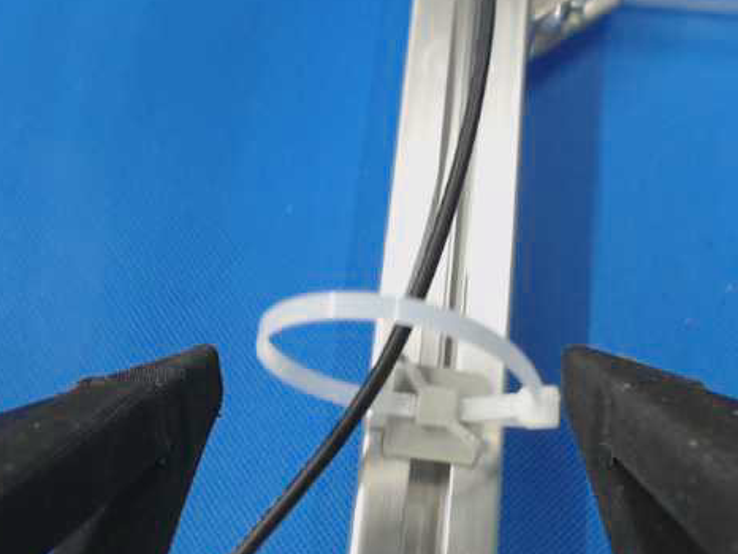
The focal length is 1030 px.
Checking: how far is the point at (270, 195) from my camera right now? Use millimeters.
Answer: Roughly 264 mm.
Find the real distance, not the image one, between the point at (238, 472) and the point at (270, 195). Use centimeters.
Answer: It comes to 7.3 cm.
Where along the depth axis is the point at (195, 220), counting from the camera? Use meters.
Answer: Estimated at 0.260 m.
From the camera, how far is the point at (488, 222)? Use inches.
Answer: 9.1 in from the camera.
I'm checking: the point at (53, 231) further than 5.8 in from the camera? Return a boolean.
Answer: true
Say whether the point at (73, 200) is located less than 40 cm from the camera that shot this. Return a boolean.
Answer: true
